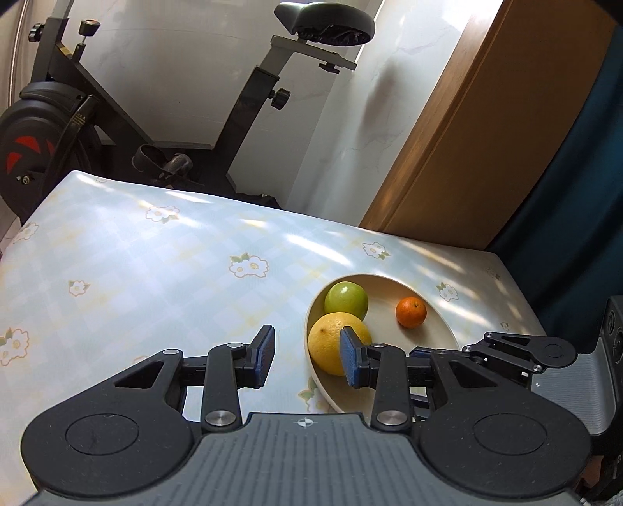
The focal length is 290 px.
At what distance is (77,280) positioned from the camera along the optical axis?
0.763 ft

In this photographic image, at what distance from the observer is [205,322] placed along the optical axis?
26.3 cm

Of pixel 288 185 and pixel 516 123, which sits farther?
pixel 288 185

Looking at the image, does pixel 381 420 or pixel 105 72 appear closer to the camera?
pixel 381 420

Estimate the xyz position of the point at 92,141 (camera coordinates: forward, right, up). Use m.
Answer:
(0.547, -0.552, 0.315)

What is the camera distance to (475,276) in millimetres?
494

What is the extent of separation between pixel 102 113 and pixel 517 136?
0.89m

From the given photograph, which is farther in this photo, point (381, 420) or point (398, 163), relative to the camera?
point (398, 163)

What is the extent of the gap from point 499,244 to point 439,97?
0.41 metres

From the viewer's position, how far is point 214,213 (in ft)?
1.23

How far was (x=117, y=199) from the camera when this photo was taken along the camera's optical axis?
330 mm

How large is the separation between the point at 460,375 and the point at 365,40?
0.68 m

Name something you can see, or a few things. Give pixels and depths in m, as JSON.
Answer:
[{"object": "desk", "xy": [136, 265], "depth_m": 0.276}]

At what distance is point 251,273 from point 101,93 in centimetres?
61.9

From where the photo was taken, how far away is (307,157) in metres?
0.99

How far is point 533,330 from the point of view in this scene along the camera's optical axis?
0.45 meters

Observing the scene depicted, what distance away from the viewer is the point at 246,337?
0.27 m

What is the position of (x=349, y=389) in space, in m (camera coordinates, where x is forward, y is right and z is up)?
(0.257, 0.040, -0.119)
